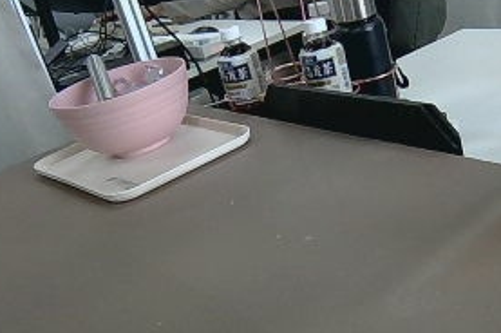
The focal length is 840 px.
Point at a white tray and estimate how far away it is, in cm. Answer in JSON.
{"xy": [114, 180], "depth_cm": 112.2}
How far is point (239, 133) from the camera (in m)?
1.163
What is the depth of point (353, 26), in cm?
119.8
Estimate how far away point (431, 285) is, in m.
0.673
